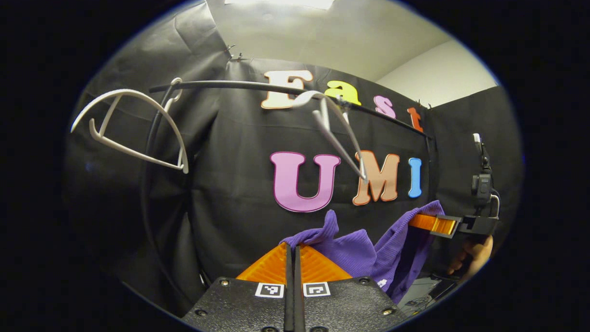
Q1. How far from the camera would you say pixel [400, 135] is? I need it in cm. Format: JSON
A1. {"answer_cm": 80.0}

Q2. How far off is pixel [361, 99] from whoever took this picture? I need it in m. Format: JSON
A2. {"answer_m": 0.799}

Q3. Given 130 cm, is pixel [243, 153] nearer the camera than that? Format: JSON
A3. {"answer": true}

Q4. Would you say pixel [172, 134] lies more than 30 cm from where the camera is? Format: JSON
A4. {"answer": true}

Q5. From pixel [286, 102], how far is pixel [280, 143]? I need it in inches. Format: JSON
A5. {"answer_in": 9.7}

